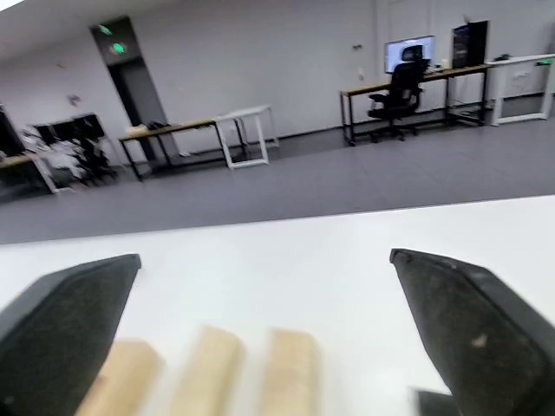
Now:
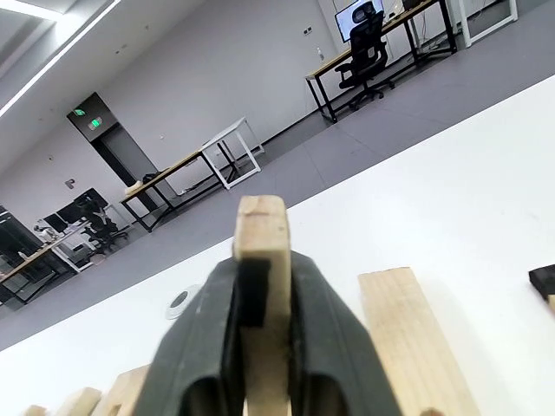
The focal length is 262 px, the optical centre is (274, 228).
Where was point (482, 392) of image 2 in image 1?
out of view
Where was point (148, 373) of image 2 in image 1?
on the gripper
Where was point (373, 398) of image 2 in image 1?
on the gripper
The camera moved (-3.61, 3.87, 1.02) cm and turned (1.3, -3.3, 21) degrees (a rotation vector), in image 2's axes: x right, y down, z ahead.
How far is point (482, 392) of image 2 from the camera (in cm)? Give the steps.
In image 1: out of view, so can't triangulate
Depth ≈ 12.3 cm
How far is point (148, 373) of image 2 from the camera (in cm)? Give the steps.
In image 1: it moves with the camera, so can't triangulate
Depth ≈ 5.3 cm
